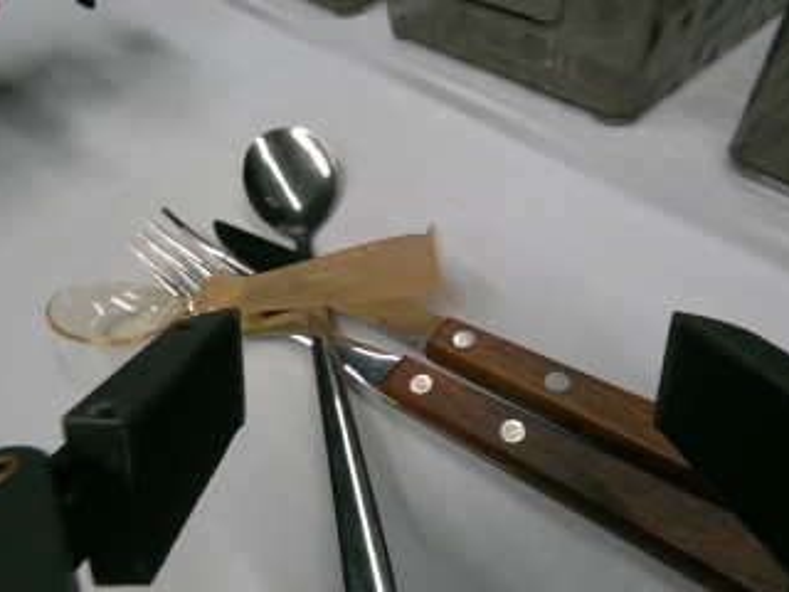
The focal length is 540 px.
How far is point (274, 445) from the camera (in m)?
0.15
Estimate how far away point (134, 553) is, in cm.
6.2
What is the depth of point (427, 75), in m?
0.26
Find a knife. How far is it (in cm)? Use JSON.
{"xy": [679, 524], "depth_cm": 11.0}
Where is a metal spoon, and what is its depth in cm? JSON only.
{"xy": [289, 164], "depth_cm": 21.0}
